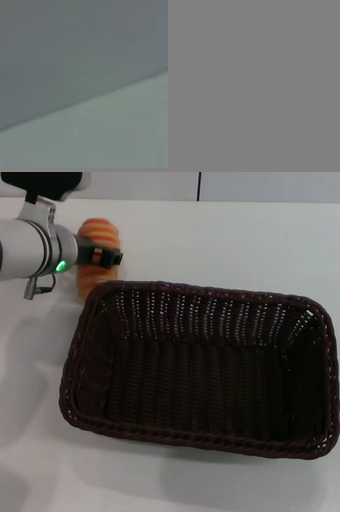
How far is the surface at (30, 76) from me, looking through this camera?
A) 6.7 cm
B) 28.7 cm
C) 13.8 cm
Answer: B
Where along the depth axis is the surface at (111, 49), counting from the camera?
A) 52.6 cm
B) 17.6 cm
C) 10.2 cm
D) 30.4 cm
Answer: D
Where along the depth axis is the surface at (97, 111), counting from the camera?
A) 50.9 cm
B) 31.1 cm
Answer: B
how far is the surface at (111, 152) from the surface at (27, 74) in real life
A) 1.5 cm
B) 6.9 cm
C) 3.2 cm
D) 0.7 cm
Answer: B
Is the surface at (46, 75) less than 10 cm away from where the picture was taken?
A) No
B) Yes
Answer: A
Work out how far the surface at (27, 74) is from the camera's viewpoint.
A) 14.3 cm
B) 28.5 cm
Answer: B
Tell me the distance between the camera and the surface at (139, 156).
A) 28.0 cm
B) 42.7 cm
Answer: A
